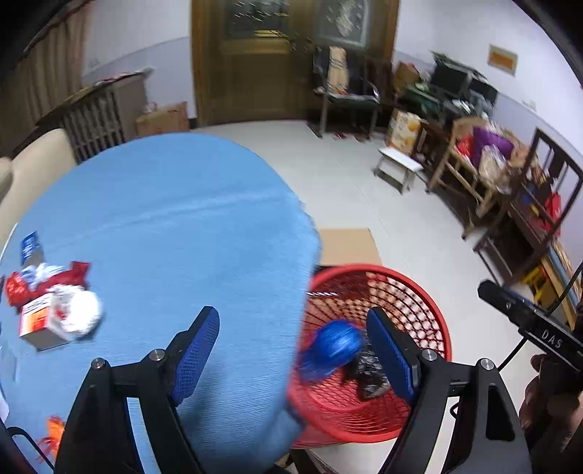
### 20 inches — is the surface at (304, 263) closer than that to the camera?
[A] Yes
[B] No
A

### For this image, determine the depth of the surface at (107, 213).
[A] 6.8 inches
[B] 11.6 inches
B

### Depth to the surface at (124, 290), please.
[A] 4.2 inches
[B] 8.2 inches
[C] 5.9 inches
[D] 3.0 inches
B

